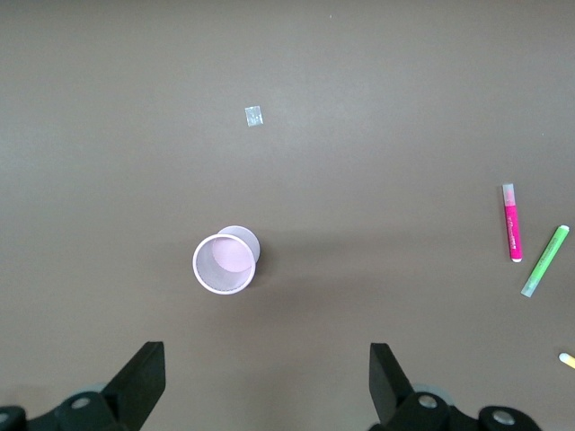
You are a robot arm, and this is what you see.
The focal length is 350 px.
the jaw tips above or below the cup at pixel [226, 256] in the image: below
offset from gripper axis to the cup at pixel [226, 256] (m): left 0.098, then down 0.038
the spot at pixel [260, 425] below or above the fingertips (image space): below
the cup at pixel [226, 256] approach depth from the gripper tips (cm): 42.7
